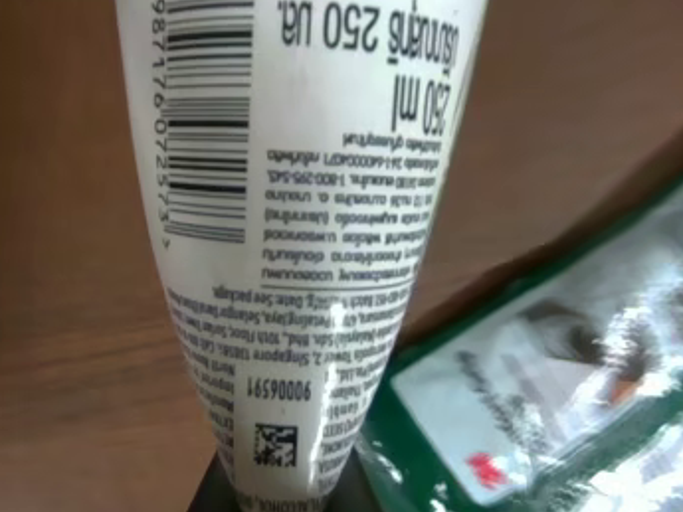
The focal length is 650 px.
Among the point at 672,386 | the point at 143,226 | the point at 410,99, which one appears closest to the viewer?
the point at 410,99

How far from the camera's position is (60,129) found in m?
0.220

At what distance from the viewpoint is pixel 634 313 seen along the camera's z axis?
24.2 cm

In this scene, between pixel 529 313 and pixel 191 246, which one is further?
pixel 529 313

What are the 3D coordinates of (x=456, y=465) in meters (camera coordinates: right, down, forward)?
(0.042, 0.077, 0.243)

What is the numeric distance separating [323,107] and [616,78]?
0.717 ft

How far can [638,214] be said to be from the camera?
251 millimetres

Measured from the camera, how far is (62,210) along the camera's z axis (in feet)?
0.731

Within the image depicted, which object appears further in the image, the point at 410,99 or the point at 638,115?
the point at 638,115

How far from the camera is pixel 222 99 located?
2.57 inches

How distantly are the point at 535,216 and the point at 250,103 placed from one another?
20.3cm

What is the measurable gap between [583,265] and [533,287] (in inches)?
0.77

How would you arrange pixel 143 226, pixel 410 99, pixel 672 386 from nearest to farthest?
pixel 410 99
pixel 143 226
pixel 672 386

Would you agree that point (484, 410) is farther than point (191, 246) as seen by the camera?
Yes

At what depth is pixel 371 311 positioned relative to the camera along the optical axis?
72 millimetres

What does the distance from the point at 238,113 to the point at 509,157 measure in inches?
7.72

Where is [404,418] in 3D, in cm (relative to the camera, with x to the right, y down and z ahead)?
(2.3, 5.9, 24.0)

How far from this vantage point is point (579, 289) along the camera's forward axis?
24.2cm

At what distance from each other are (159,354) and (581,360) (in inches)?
6.08

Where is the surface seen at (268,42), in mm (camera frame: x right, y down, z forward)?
(-7, -21, 63)

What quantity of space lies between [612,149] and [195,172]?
0.723ft

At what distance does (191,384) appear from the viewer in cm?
23.8

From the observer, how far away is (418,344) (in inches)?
9.69
